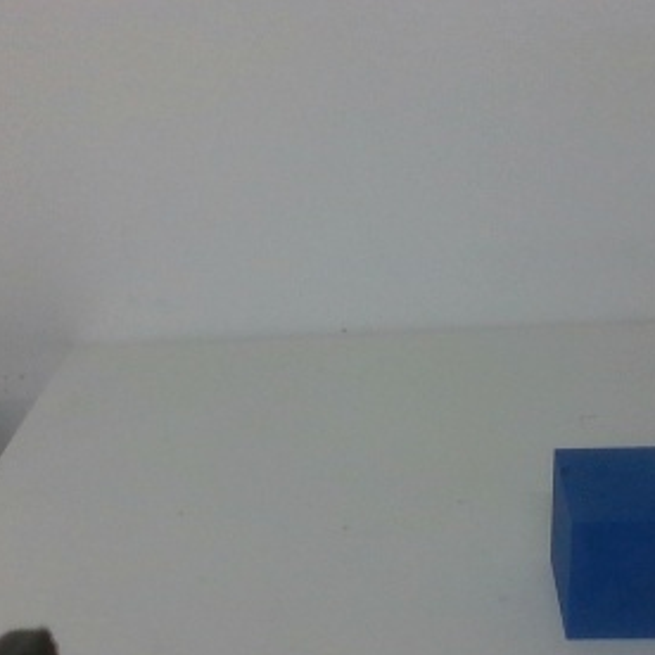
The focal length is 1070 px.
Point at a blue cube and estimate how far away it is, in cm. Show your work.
Location: (634, 542)
Edges: (637, 447), (637, 637)
Size in pixels = 637 − 447 = 190 px
Physical size ≈ 7.0 cm
Distance = focal length × physical size ÷ size in pixels = 1070 × 7.0 ÷ 190 = 39.4 cm
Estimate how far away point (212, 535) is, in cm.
46.6
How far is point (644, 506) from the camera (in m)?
0.370
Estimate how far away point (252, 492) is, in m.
0.496
